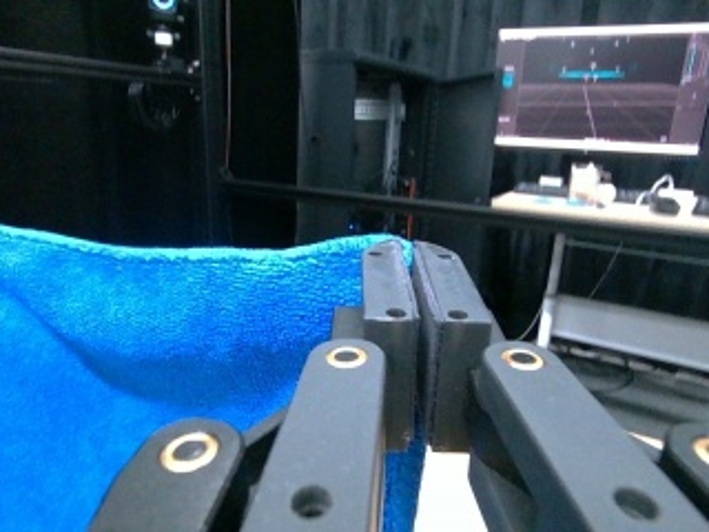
**Would you say the spot at column 302, row 231 or the spot at column 335, row 375 is farther from the camera?**
spot at column 302, row 231

**Find the distance between the spot at column 271, row 227 and the camera. (in cm)**
166

**At what distance from the camera does the spot at column 379, row 109 appear (cm)?**
211

**Can you estimate how far the spot at column 479, row 249 is from the spot at column 302, row 231 (cm)?**
63

